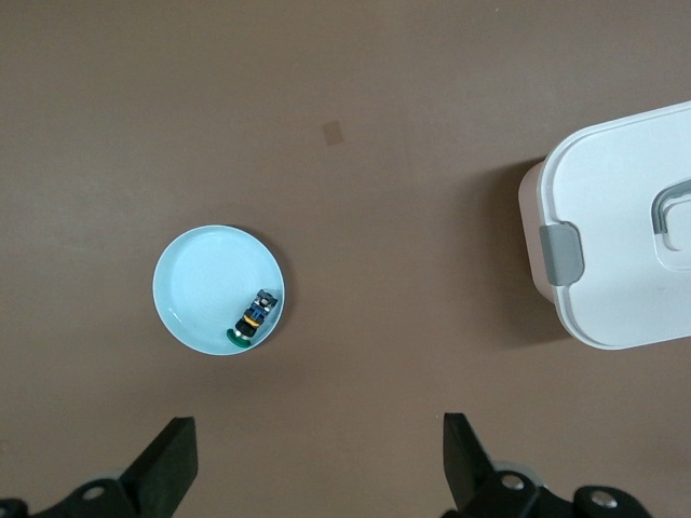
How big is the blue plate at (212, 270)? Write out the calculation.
True span ≈ 18.5 cm
Opposite edges: (153, 290), (284, 290)
Span in the image = 284 - 153 = 131 px
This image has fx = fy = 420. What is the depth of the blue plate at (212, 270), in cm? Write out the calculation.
Distance = focal length · true span / span in the image = 420 · 18.5 / 131 = 59.3 cm
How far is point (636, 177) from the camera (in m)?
0.414
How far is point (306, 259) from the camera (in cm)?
59.1
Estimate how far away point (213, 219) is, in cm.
58.6
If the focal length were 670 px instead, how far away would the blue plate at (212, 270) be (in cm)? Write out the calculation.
Distance = focal length · true span / span in the image = 670 · 18.5 / 131 = 94.6 cm
